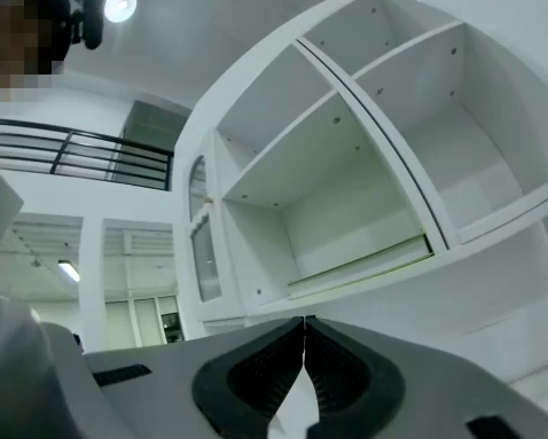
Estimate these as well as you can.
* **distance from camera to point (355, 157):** 43.0 cm.
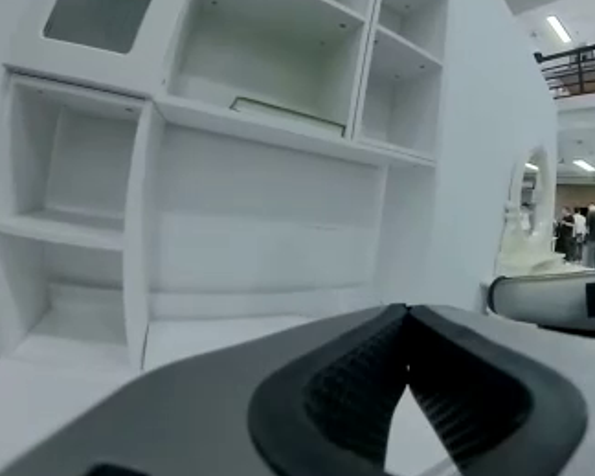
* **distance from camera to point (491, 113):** 102.5 cm.
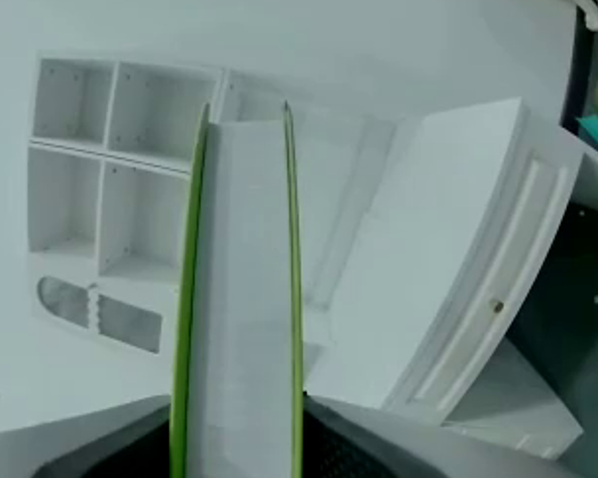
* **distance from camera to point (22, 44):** 76.3 cm.
